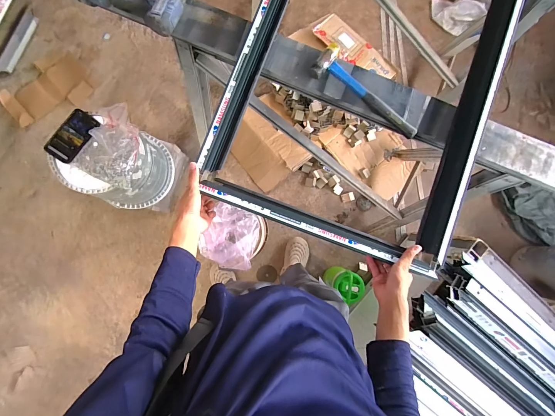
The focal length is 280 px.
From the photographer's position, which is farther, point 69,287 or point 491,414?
point 69,287

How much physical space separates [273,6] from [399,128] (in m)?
0.416

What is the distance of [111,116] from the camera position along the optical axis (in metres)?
0.815

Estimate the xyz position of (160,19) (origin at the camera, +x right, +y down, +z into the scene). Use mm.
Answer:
(-260, -421, 627)

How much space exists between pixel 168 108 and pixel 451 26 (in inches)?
62.05

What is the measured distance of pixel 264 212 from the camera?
0.611 meters

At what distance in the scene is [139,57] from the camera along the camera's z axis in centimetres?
146.8

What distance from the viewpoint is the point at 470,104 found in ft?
2.227

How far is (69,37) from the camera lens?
145.9 cm

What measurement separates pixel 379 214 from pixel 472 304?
2.142 ft

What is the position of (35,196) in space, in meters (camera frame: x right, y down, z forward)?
(-1.210, -0.057, 1.406)

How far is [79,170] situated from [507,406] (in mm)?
1489

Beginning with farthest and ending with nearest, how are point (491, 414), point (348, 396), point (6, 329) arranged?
1. point (6, 329)
2. point (491, 414)
3. point (348, 396)

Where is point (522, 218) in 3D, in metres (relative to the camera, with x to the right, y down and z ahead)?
(1.196, 0.052, 1.375)

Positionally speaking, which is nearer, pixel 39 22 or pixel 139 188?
pixel 139 188

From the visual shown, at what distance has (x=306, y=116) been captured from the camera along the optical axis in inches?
56.16

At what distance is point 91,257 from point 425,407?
1.538 meters

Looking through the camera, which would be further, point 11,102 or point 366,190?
point 11,102

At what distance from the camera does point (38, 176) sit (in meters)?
1.409

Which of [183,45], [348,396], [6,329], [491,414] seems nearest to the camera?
[348,396]

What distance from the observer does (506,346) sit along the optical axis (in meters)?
0.874

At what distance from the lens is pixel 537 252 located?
1.340 meters

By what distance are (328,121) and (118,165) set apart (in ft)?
3.333
